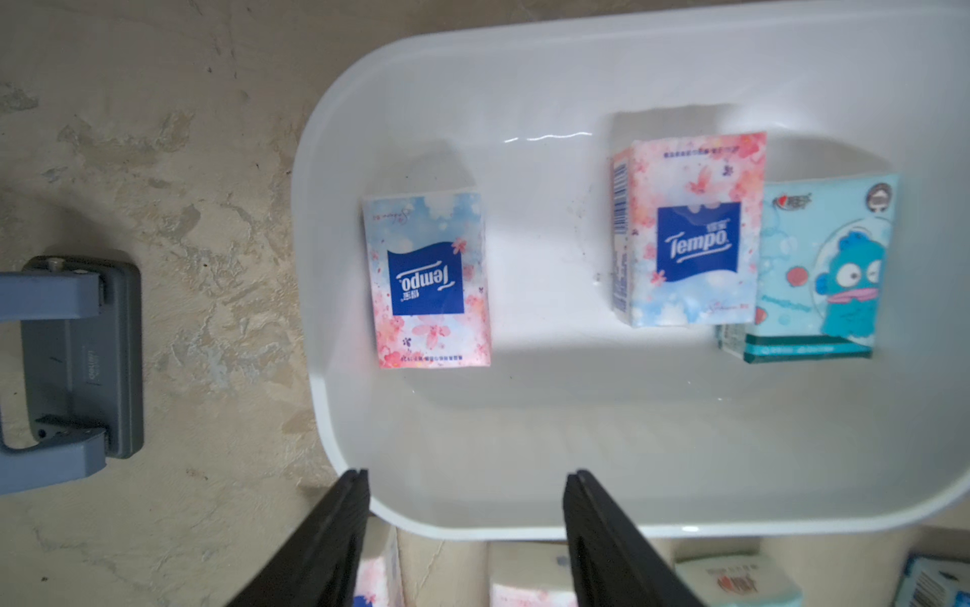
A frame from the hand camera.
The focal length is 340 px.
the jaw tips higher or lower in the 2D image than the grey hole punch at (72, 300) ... Lower
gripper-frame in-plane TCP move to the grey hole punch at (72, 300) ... Left 18.5 centimetres and up 1.4 centimetres
